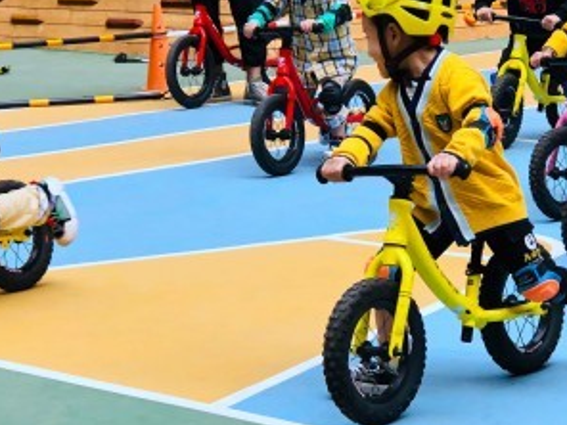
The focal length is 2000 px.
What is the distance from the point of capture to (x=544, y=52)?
10615mm

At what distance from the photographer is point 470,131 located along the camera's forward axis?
6.97 m

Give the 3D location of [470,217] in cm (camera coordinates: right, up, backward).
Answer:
(69, -2, -731)

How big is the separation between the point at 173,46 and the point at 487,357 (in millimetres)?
8030

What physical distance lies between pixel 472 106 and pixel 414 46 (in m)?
0.32

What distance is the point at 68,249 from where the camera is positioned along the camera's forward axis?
10176 mm

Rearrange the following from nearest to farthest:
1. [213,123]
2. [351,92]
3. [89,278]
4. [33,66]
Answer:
[89,278] < [351,92] < [213,123] < [33,66]

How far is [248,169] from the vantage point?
12641 millimetres

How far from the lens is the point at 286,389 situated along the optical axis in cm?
735

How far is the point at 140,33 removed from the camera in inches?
642

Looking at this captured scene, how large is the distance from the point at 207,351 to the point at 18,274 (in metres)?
1.58

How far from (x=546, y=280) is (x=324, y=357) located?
1.12 metres

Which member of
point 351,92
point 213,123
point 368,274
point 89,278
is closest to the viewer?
point 368,274

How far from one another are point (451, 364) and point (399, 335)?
944 millimetres

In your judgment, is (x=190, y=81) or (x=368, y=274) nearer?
(x=368, y=274)

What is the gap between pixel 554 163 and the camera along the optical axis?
10450mm

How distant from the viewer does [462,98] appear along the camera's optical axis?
718 cm

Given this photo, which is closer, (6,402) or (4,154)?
(6,402)

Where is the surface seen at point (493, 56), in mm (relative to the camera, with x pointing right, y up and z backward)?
(1940, 1446, -18409)

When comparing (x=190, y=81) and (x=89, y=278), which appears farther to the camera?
(x=190, y=81)

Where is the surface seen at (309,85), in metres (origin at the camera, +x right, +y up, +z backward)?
(0.16, 0.80, -12.59)

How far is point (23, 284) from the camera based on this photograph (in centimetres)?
924

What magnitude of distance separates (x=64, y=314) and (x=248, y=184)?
349 cm
